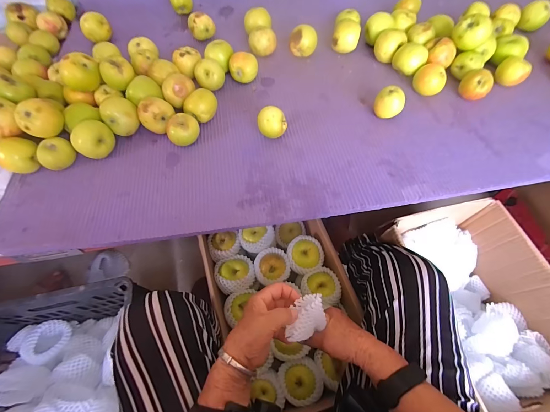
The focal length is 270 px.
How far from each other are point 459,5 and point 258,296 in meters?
0.945

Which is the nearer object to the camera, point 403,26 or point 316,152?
point 316,152

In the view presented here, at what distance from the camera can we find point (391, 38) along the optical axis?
0.570 m

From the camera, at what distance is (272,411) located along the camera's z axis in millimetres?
324

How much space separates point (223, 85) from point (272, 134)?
18.2cm

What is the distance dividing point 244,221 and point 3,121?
0.416m

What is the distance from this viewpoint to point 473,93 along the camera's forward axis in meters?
0.528

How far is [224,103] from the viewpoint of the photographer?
0.546m

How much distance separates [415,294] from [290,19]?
0.730 meters

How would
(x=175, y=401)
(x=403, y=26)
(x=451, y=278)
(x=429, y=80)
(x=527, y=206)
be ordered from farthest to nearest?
(x=527, y=206) > (x=451, y=278) > (x=403, y=26) > (x=429, y=80) > (x=175, y=401)

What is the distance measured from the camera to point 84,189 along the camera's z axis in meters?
0.450

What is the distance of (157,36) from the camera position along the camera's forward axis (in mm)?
669

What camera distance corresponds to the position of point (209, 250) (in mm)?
598

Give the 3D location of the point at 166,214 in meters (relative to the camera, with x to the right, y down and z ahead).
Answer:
(-0.175, 0.014, 0.428)

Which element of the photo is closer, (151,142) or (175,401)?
(175,401)

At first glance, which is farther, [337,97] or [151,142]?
[337,97]

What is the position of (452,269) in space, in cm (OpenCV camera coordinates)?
(46.5, 16.7, 69.4)

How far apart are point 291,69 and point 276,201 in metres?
0.347

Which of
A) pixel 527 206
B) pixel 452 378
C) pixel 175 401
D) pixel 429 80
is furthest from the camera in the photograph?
pixel 527 206

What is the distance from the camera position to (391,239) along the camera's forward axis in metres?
0.618

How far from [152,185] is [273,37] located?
1.399 feet

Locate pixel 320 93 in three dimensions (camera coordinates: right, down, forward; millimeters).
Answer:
(96, -239, 562)

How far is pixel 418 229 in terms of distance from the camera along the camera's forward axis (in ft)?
2.247
